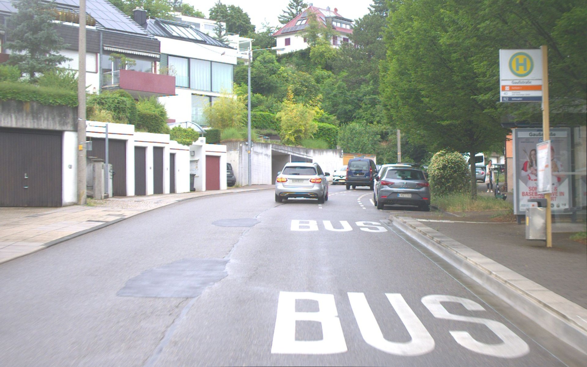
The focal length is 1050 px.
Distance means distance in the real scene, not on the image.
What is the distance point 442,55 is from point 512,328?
1597 cm

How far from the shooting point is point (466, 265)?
1574 centimetres

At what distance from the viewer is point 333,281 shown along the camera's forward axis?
13592mm

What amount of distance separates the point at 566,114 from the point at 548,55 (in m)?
2.30

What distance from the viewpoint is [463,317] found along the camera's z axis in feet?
35.1

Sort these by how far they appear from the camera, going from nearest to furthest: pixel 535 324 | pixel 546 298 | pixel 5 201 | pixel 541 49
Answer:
pixel 535 324 < pixel 546 298 < pixel 541 49 < pixel 5 201

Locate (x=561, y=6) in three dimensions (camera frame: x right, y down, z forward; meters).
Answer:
(4.32, -2.75, 16.76)

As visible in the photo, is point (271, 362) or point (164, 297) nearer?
point (271, 362)

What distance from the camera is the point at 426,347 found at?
8918mm

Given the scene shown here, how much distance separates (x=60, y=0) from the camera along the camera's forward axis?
5621cm

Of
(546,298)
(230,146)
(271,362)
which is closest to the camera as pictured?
(271,362)

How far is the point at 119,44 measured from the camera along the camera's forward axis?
6382 cm

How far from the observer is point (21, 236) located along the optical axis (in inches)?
754

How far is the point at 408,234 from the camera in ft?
73.5

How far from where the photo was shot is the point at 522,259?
15167 mm

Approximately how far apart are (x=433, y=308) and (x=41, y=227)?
11868 millimetres

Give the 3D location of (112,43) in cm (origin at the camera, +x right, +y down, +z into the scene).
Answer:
(-1081, -817, 6341)

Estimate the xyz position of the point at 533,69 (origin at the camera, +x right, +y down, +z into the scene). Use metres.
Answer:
(4.16, -1.88, 18.04)

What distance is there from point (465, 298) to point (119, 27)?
55.1 meters

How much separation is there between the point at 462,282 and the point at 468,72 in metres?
12.2

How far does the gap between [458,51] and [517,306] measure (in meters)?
14.3

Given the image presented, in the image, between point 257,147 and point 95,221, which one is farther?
point 257,147

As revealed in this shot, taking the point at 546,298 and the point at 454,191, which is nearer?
the point at 546,298
